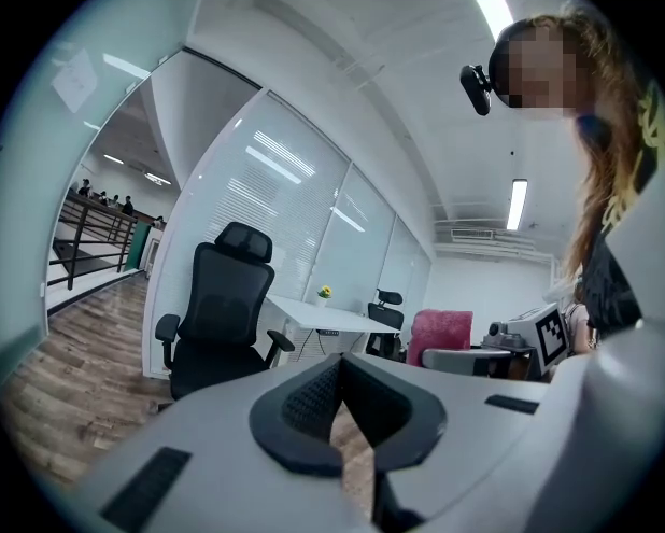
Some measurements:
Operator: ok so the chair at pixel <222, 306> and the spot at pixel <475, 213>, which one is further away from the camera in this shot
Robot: spot at pixel <475, 213>
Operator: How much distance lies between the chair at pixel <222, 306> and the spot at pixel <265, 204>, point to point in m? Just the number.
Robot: 0.76
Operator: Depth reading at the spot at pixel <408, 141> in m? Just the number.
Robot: 2.07
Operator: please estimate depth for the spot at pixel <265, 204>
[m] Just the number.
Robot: 1.12
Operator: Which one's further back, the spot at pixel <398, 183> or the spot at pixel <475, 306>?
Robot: spot at pixel <475, 306>
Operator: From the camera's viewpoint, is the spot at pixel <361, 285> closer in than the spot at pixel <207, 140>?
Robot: no
